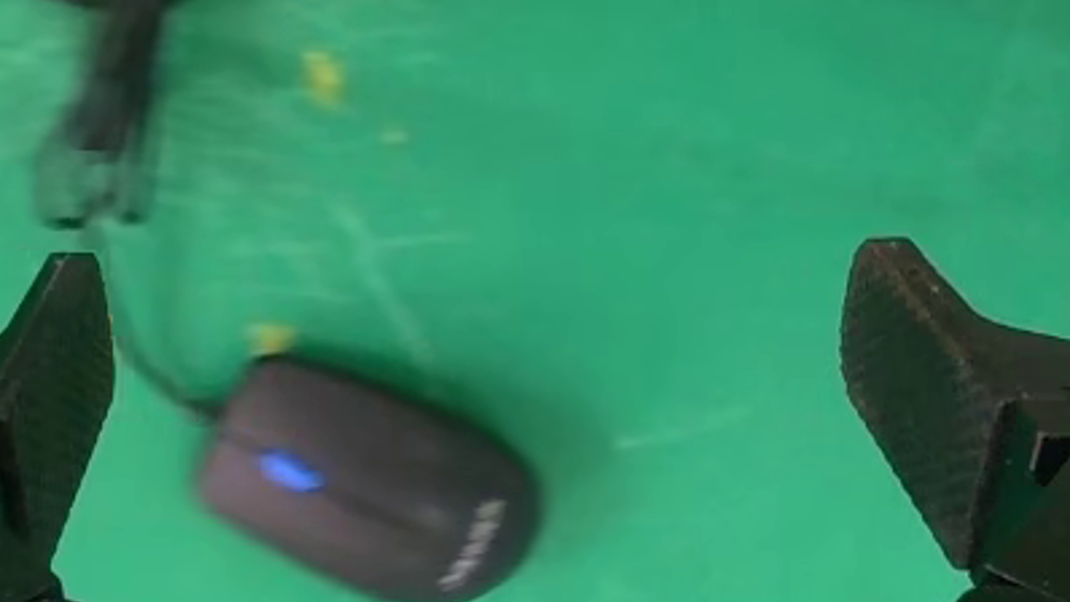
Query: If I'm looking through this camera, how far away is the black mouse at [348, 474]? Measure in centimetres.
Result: It's roughly 33.5 cm from the lens.
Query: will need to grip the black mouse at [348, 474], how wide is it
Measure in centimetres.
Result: I'd say 5.6 cm.
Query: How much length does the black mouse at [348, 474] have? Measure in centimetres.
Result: Probably 10.0 cm.
